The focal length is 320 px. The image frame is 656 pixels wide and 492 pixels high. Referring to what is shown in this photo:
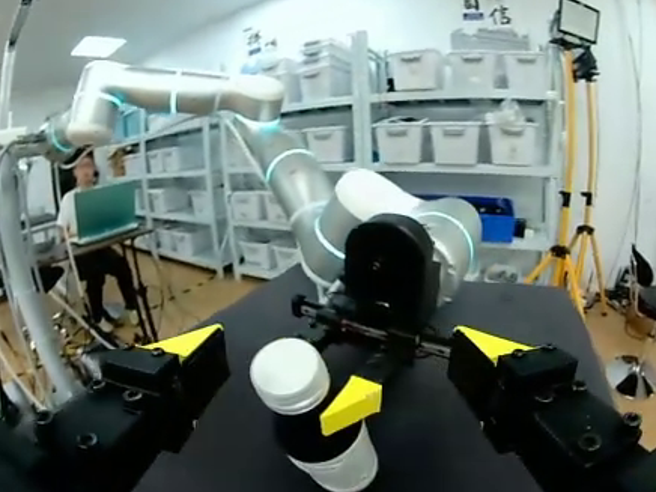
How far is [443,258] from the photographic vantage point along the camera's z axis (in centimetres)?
30.3

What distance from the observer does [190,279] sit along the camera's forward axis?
2.609m

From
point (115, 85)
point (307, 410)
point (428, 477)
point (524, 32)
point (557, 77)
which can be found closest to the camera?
point (307, 410)

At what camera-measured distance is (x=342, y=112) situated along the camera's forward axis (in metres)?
2.124

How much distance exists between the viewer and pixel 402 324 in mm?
230

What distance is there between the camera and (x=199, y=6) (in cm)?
236.6

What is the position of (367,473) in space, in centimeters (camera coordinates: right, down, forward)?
(3.3, 20.6, 23.0)

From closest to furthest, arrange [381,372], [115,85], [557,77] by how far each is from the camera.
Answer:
[381,372] → [115,85] → [557,77]

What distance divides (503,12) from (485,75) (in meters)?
0.790

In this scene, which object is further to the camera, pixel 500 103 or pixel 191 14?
pixel 191 14

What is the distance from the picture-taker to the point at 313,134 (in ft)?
6.294

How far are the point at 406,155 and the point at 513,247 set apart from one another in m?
0.790

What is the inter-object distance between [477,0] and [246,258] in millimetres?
2642

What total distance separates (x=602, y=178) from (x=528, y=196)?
60.1 centimetres

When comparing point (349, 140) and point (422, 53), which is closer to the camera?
point (422, 53)

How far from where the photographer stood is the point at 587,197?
134.5 cm

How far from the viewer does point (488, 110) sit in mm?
1717

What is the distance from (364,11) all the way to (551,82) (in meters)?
1.544

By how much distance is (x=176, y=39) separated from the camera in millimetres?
2965

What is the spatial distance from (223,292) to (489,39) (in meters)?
2.689

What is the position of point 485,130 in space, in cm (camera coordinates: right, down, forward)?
(85.6, -62.1, 149.1)

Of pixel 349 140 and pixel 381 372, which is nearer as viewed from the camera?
pixel 381 372

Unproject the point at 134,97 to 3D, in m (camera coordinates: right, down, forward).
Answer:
(-0.424, -0.311, 0.537)
